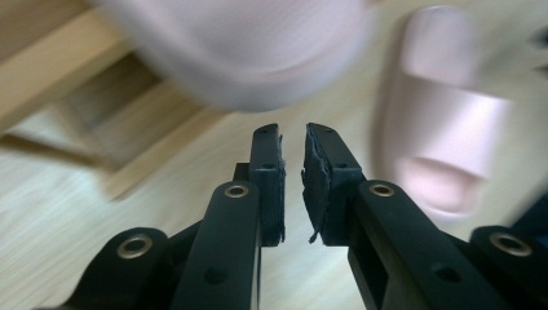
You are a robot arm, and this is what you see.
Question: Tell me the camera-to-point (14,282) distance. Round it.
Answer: 27 centimeters.

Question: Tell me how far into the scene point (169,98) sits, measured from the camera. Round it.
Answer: 31 centimeters.

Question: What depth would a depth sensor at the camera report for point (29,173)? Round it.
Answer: 29 centimeters.

